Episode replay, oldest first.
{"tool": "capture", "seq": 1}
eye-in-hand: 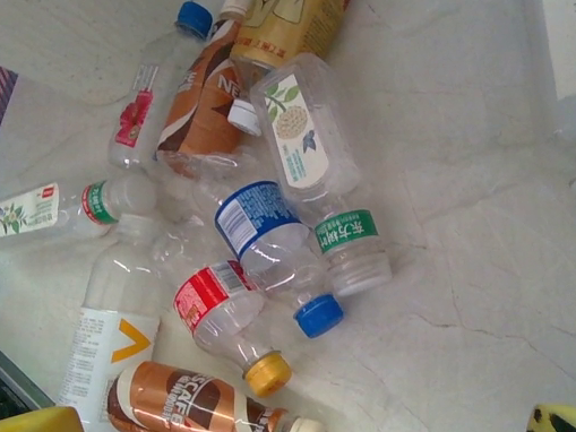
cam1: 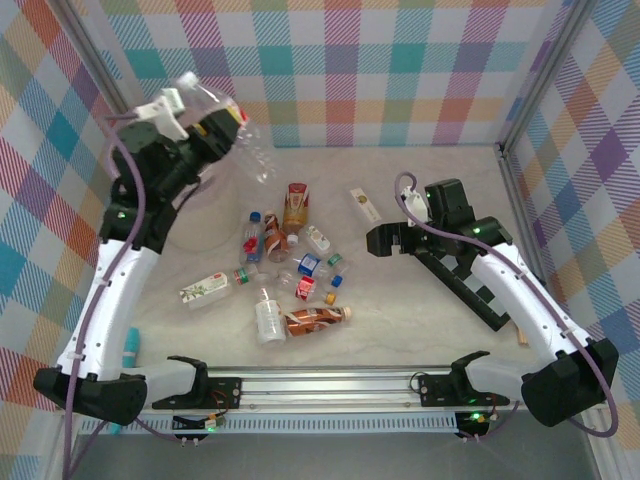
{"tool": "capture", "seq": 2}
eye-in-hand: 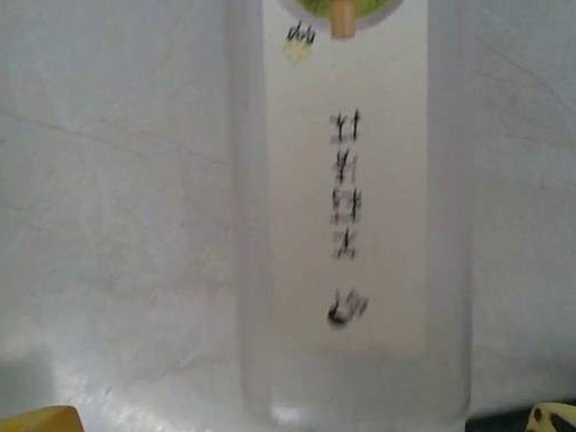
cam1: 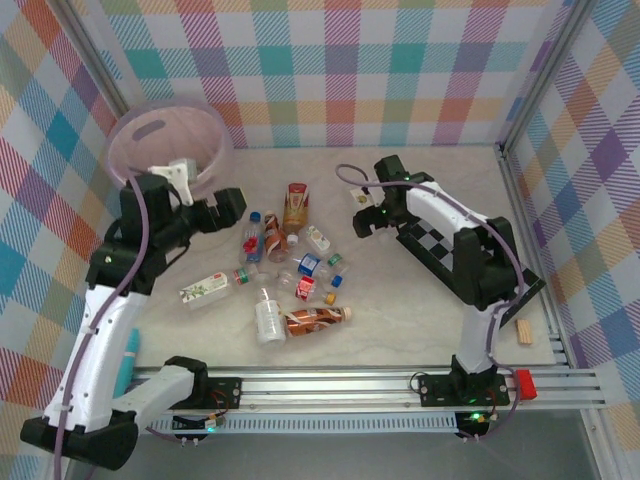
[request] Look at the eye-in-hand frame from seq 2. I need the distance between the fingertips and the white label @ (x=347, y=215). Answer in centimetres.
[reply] 4.6 cm
